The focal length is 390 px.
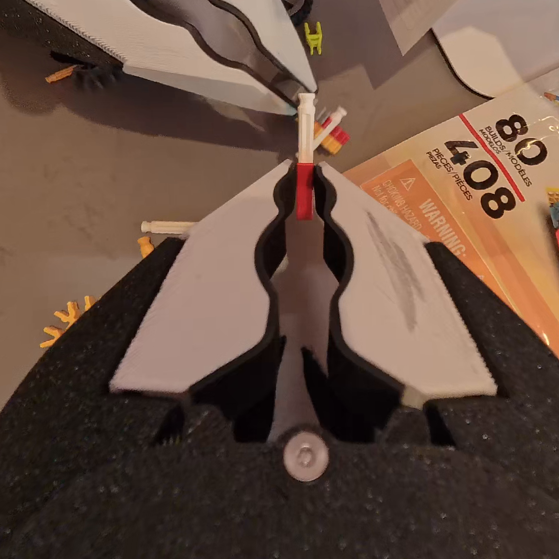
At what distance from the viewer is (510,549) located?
0.048 m

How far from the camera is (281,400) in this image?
19.4cm

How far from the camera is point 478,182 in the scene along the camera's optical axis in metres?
0.190

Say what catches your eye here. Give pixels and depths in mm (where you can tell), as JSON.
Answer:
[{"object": "red connector", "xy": [304, 191]}, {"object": "little red-yellow-white assembly", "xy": [330, 133], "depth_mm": 191}]

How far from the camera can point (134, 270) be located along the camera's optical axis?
0.090 metres

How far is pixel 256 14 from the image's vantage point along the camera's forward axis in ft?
0.392

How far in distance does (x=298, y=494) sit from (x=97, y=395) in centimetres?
3.6

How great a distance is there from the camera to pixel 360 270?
0.087 metres

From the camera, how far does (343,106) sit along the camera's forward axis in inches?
8.13

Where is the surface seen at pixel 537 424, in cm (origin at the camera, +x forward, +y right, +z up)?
(6.1, 3.9, -2.1)

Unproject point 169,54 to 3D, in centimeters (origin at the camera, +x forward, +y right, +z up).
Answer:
(12.4, -3.8, 7.8)

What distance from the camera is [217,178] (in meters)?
0.204
